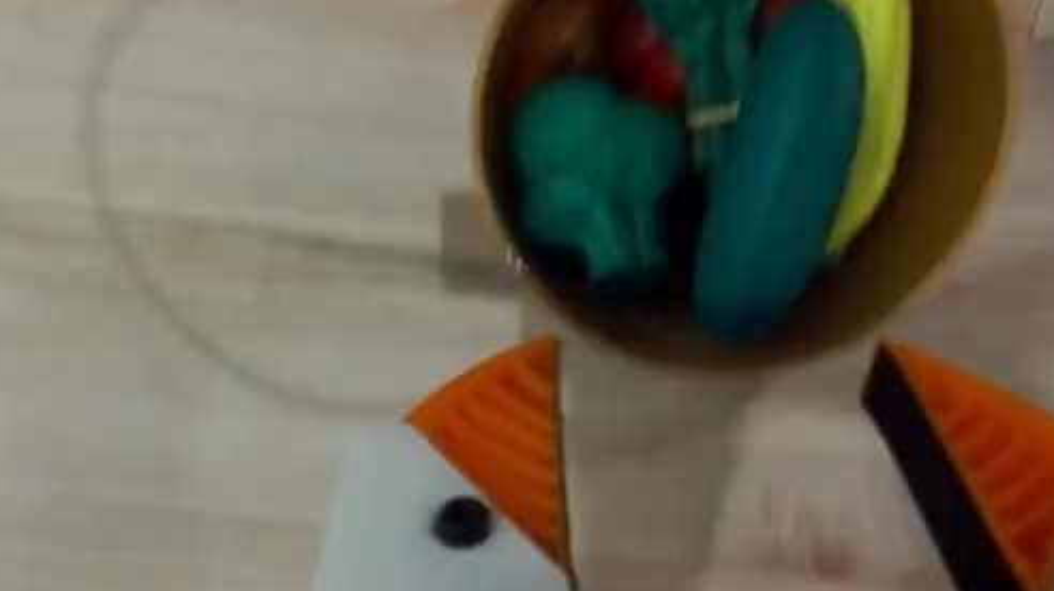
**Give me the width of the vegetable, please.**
3.0 cm.

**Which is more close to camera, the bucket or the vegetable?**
The vegetable.

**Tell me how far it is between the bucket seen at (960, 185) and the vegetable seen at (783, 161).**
6.4 cm.

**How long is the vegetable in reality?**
8.7 cm.

